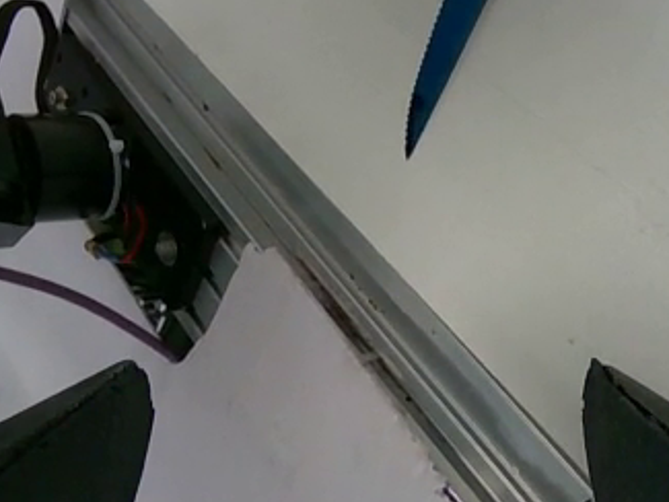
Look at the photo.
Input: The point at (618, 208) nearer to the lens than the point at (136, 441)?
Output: no
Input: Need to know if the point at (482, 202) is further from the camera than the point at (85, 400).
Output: yes
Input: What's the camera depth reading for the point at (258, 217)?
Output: 427 millimeters
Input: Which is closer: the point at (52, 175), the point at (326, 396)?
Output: the point at (326, 396)
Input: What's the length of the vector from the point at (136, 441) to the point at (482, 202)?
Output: 202 millimeters
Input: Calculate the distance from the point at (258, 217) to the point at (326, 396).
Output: 101 millimeters
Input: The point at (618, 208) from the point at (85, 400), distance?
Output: 206 millimeters
